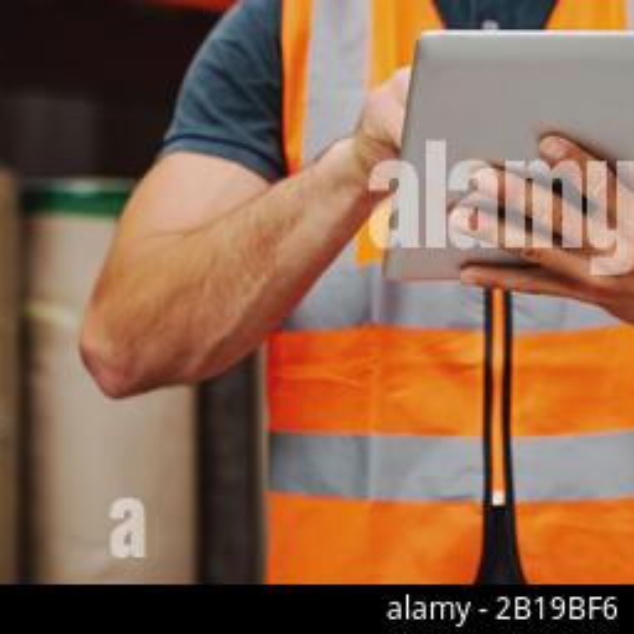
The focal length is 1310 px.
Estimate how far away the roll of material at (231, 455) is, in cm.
213.3
